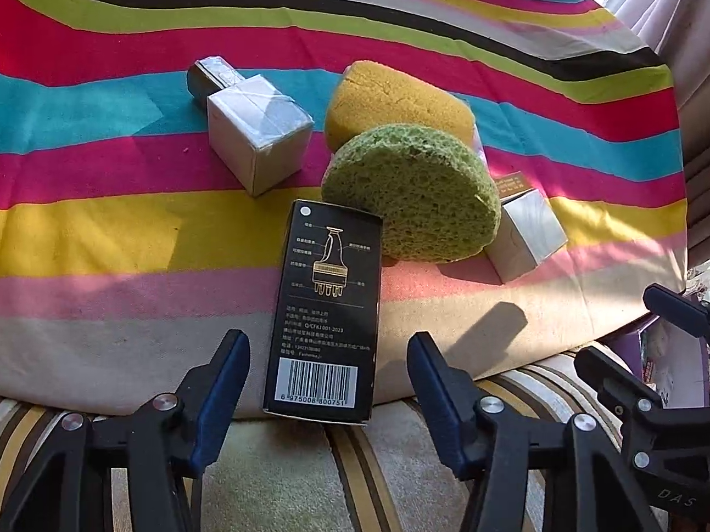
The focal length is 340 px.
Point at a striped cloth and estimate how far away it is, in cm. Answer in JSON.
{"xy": [90, 251], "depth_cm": 14.1}
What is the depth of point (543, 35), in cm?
38.0
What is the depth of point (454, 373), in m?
0.091
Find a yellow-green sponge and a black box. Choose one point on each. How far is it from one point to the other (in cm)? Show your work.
Yellow-green sponge: at (431, 192), depth ≈ 12.2 cm
Black box: at (325, 335), depth ≈ 11.4 cm
Gap across the image ≈ 6.5 cm
Depth gap = 12.2 - 11.4 = 0.8 cm
Straight-line distance = √(gap across the image² + depth gap²) = √(6.5² + 0.8²) = 6.5 cm
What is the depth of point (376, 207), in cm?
13.9
